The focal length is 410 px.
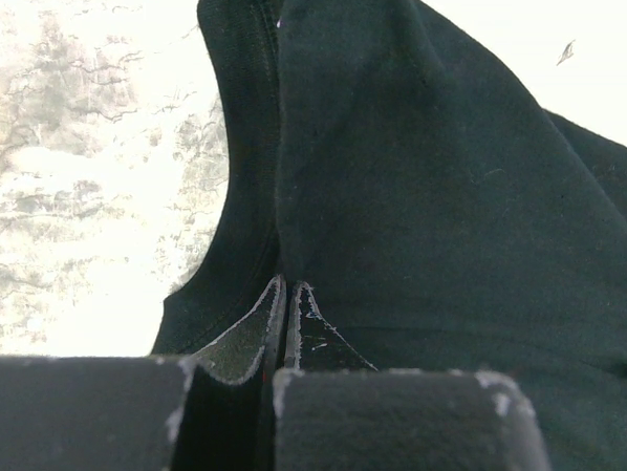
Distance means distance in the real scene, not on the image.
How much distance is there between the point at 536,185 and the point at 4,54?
0.214 metres

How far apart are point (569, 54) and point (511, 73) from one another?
3.9cm

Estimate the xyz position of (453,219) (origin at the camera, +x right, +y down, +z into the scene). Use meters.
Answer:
(0.061, -0.007, 0.179)

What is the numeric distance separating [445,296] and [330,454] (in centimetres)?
16.4

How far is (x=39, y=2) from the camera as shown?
136 millimetres

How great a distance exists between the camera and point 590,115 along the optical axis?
198mm

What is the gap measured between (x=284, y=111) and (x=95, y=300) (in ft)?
0.341

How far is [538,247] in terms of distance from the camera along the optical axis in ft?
0.626

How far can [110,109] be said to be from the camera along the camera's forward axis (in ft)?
0.484

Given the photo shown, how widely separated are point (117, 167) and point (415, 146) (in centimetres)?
11.8

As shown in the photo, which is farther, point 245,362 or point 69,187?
point 69,187

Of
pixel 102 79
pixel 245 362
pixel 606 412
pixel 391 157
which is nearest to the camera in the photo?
pixel 245 362

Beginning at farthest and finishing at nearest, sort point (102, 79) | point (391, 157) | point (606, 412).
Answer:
1. point (606, 412)
2. point (391, 157)
3. point (102, 79)

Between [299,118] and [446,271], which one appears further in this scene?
[446,271]

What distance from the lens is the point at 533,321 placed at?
19.6cm

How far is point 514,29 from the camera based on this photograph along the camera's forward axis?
0.180 metres

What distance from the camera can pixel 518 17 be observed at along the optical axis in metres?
0.179

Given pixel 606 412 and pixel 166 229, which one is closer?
pixel 166 229

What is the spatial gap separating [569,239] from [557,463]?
0.122m

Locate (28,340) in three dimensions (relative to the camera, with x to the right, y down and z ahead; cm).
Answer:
(-11.0, 4.1, 15.5)

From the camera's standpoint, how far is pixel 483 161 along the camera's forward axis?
178 millimetres

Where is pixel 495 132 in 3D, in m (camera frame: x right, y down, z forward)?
(0.078, -0.044, 0.177)

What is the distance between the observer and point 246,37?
153 millimetres
